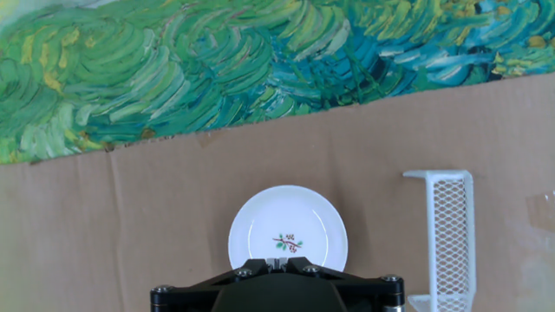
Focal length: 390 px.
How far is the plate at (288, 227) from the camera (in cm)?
34.1
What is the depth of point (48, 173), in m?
0.362
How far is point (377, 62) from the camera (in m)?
0.363
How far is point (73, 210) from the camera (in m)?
0.361
